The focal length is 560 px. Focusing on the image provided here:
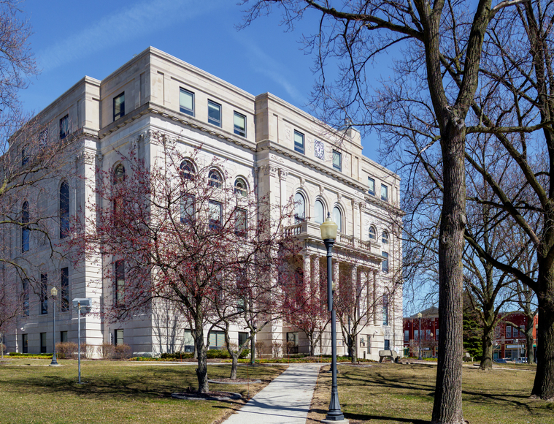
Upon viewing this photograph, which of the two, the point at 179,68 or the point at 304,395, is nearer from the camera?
the point at 304,395

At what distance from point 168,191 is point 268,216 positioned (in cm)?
851

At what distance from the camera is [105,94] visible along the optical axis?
4486 cm

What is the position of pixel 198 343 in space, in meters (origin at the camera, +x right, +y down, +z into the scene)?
(-2.18, 3.65, 15.39)

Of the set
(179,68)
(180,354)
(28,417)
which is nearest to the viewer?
(28,417)

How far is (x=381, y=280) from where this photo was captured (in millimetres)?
51339

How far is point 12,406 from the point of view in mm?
12908

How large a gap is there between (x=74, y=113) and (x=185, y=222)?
108 ft

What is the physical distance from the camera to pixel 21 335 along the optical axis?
49631mm

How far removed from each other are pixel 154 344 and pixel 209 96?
19.8 metres

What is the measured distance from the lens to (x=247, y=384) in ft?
62.4

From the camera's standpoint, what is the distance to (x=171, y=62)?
138 ft

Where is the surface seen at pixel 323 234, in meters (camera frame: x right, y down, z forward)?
(1.14, 0.55, 13.54)

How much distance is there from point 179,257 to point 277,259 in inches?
164

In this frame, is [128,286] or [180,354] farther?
[180,354]

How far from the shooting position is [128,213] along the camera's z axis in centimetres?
1554

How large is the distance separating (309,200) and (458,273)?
40325 mm

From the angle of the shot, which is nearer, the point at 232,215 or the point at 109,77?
the point at 232,215

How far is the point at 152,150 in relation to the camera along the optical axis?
3949cm

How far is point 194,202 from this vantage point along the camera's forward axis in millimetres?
16077

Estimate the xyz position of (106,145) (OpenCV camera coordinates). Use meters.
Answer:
(-13.22, -5.11, 43.44)

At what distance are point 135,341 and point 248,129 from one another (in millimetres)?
20131

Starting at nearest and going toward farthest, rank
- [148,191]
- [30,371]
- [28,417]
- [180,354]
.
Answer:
[28,417], [148,191], [30,371], [180,354]
